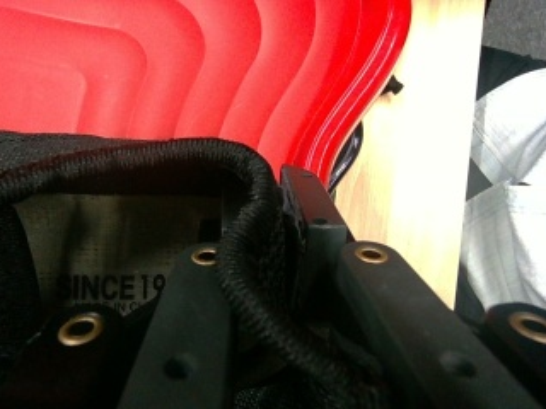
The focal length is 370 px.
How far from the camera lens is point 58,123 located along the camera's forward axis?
5.46 inches

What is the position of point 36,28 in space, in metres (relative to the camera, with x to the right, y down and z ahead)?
(-0.091, -0.068, 0.135)

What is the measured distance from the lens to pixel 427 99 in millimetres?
471

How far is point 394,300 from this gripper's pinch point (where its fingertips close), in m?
0.052

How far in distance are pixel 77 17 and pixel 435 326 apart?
0.161 meters

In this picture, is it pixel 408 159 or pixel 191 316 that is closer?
pixel 191 316

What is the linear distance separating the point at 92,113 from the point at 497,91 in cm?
53.1

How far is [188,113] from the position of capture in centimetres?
15.8

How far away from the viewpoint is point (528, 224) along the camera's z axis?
1.454ft

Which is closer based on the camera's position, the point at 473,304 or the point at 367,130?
the point at 367,130

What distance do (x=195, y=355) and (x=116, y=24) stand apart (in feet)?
0.470

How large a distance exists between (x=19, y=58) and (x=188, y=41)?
0.067 m

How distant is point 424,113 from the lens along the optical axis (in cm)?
47.0

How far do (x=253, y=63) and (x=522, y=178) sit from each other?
407 millimetres

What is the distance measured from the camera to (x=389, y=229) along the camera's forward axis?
0.467 metres

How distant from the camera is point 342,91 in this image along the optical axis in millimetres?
171

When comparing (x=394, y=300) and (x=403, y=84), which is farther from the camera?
(x=403, y=84)

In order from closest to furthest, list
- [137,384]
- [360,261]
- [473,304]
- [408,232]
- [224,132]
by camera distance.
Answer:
1. [137,384]
2. [360,261]
3. [224,132]
4. [408,232]
5. [473,304]

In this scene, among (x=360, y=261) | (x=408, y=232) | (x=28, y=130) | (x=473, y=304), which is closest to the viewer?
(x=360, y=261)

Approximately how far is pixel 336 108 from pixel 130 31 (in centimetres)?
9.5

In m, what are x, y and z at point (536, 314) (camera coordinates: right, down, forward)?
(0.046, 0.019, 0.069)

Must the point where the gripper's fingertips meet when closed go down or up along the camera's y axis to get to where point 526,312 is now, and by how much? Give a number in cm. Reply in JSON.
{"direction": "down", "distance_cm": 1.7}

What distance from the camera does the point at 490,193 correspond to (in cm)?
48.7

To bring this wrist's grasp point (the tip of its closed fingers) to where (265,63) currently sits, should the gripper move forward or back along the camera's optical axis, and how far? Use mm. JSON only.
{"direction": "forward", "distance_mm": 58}

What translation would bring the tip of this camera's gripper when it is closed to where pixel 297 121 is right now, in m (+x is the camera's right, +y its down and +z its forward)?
(0.011, -0.041, 0.062)

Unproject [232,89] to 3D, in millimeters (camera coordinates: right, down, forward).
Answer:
(-18, -52, 165)

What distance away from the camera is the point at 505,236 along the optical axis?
0.487 meters
